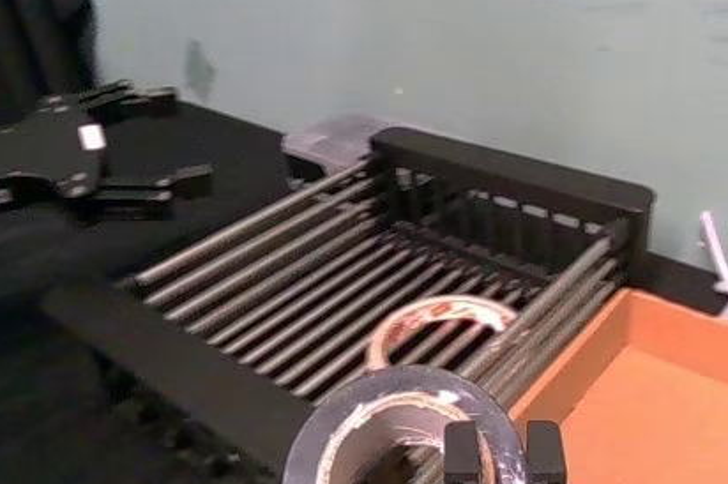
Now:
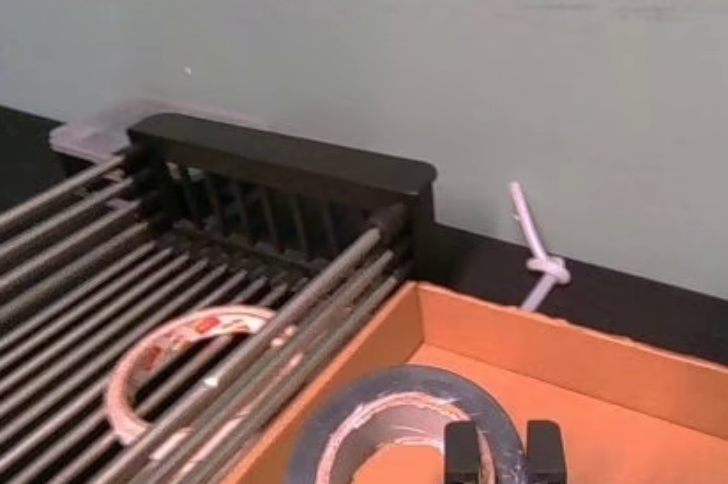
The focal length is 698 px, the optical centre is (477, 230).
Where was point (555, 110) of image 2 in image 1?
out of view
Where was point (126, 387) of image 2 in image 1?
[383, 353]
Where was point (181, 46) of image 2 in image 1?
[397, 70]
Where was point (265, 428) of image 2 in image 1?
[516, 397]
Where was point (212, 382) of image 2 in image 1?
[494, 349]
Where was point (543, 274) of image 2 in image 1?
out of view
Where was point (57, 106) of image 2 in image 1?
[268, 116]
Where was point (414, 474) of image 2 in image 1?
[632, 454]
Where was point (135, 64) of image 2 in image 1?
[350, 83]
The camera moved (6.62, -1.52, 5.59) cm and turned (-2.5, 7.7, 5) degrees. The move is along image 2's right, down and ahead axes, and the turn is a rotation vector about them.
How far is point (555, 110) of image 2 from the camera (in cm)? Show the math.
Same point in image 1: out of view, so can't triangulate
Depth ≈ 40.0 cm
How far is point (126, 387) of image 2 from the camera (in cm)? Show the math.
Same point in image 1: (383, 353)
Lens distortion: small
Without the rotation = (383, 353) rotated by (2.5, -7.7, -5) degrees = (296, 337)
Parallax in x = 296 − 126 = 170 px
Pixels from centre = 296 − 477 = -181 px
Depth = (focal length × move right − pixels from centre × move ahead) ÷ parallax = (698 × 6.62 − (-181) × 5.59) ÷ 170 = (4620.76 − (-1011.79)) ÷ 170 = 5632.55 ÷ 170 = 33.1 cm
